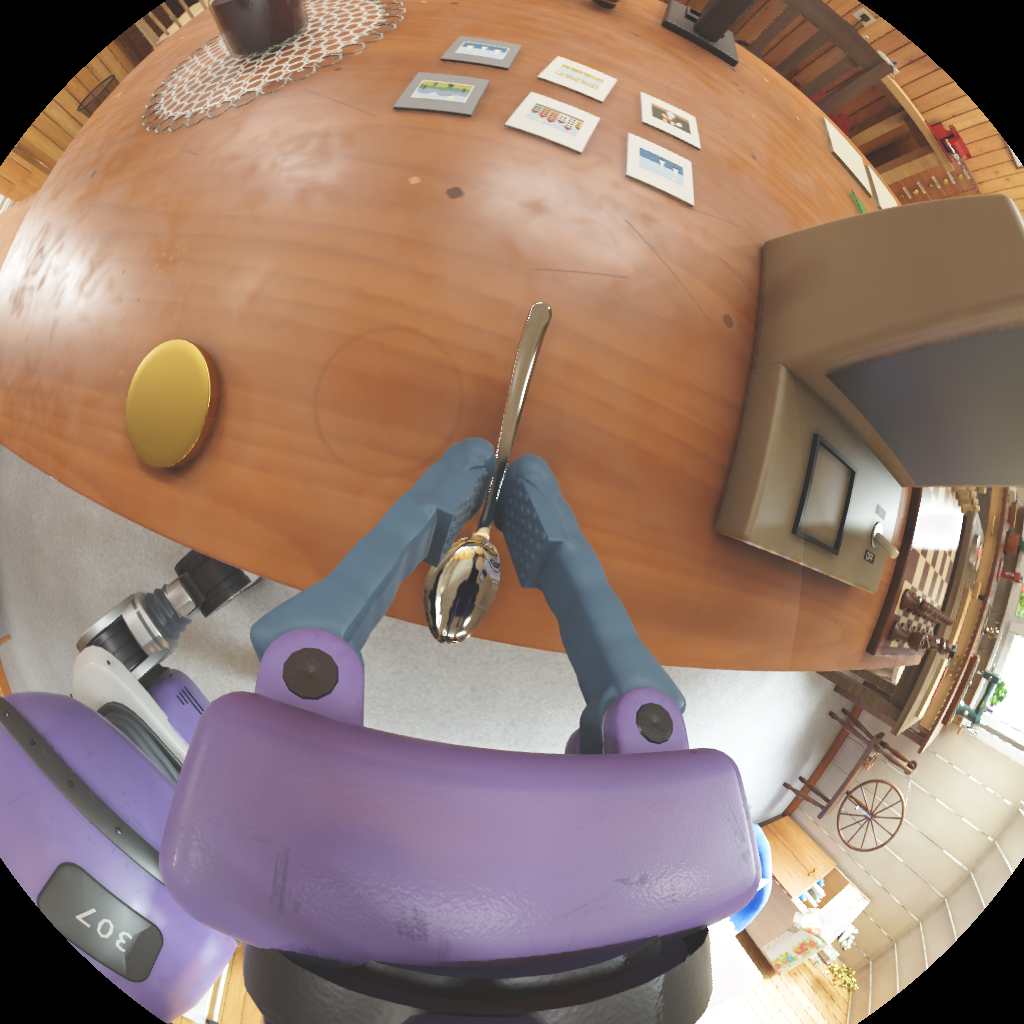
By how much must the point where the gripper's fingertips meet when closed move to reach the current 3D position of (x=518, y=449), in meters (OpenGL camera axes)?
(0.009, 0.017, -0.034)

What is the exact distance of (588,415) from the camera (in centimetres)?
17.3

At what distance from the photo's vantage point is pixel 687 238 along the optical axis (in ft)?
0.549

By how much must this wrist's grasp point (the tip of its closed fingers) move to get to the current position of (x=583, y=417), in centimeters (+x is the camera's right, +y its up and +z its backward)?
(4.1, 3.3, -3.7)

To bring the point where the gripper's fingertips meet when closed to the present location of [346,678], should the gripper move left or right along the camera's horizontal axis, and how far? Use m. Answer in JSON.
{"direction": "left", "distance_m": 0.020}

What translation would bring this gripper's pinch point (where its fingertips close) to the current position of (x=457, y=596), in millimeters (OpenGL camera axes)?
(-15, -46, -9)

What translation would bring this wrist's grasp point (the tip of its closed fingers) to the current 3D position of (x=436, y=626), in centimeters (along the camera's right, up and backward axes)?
(-2.3, -5.7, -0.3)

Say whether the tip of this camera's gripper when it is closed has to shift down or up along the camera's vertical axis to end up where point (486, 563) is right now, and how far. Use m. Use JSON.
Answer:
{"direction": "down", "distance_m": 0.032}

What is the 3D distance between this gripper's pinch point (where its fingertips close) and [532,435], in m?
0.044

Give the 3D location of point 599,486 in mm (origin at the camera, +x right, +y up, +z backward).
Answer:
(43, 13, -179)

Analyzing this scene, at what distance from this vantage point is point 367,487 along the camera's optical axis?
160mm

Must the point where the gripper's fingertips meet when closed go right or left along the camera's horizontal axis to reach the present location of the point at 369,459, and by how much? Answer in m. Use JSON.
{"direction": "left", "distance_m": 0.058}

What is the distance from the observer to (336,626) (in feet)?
0.198

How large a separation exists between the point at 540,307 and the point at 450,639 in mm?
135

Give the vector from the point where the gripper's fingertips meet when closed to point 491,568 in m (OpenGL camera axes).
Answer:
(-0.002, -0.034, -0.007)

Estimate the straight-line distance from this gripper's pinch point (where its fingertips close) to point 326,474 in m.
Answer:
0.081

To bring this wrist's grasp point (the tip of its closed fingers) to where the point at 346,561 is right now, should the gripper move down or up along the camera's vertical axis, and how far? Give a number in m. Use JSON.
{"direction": "down", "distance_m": 0.022}

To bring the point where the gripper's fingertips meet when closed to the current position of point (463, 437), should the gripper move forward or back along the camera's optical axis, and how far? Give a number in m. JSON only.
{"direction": "forward", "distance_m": 0.029}
